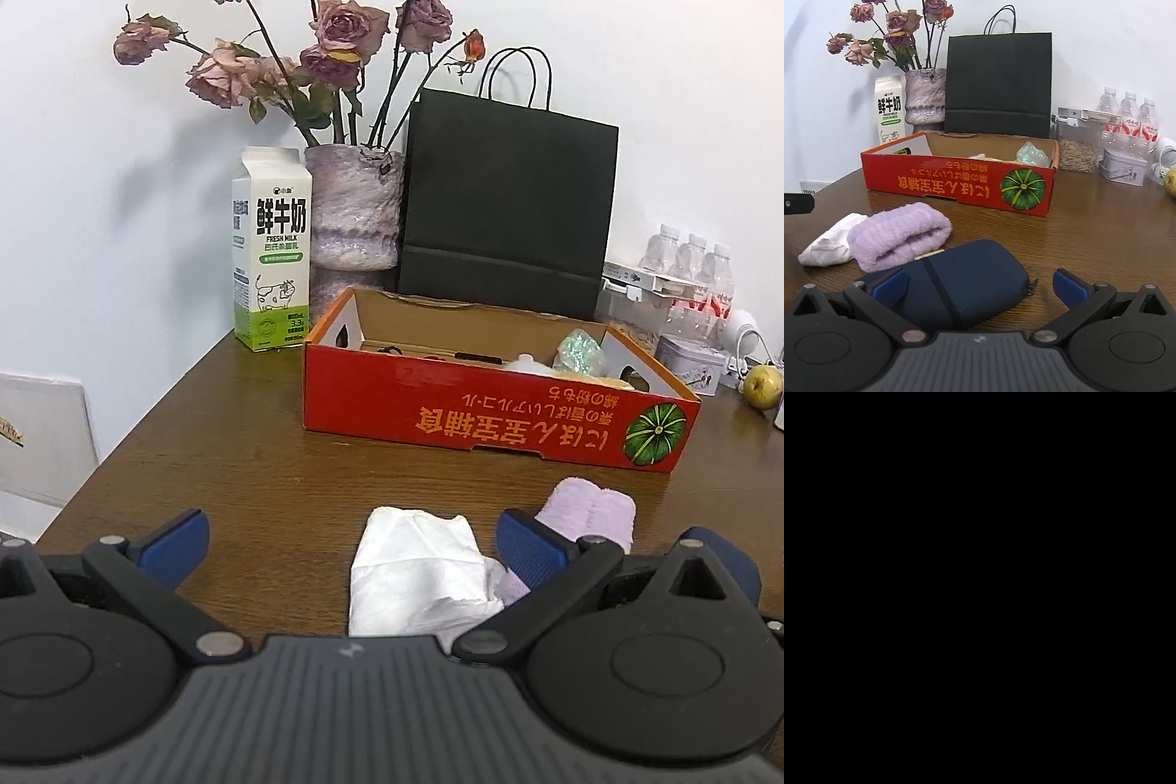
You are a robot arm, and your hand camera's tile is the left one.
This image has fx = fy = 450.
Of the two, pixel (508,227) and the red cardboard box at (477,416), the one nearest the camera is the red cardboard box at (477,416).
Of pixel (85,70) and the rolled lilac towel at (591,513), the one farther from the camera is pixel (85,70).
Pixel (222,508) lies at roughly 251mm from the camera.
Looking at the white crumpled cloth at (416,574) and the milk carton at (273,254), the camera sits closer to the white crumpled cloth.
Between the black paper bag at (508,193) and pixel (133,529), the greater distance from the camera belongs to the black paper bag at (508,193).
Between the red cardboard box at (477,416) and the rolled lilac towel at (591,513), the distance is 128mm.
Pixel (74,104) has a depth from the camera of 491mm.
